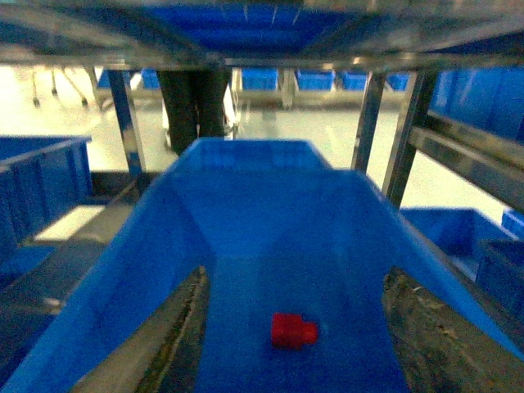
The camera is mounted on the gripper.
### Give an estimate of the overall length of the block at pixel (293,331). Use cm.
6.0 cm.

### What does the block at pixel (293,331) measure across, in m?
0.041 m.

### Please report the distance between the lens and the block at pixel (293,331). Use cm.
41.0 cm.

